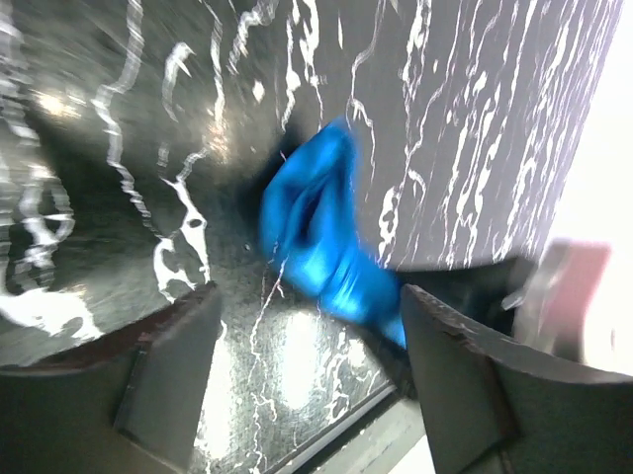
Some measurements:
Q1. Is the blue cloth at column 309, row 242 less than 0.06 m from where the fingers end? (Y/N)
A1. Y

